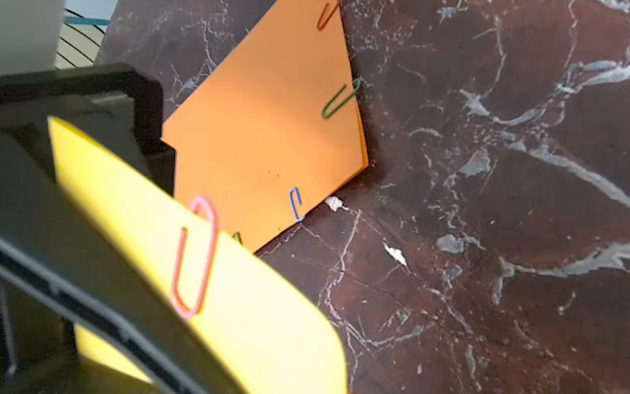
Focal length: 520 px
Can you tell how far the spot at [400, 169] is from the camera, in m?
Somewhere near 0.236 metres.
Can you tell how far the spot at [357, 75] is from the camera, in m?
Somewhere near 0.277 metres.
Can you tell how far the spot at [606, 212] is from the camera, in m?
Somewhere near 0.162 metres.
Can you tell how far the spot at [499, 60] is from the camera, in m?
Somewhere near 0.212 metres.
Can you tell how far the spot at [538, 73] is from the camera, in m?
Somewhere near 0.197 metres.
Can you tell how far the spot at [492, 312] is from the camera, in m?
Somewhere near 0.182 metres.
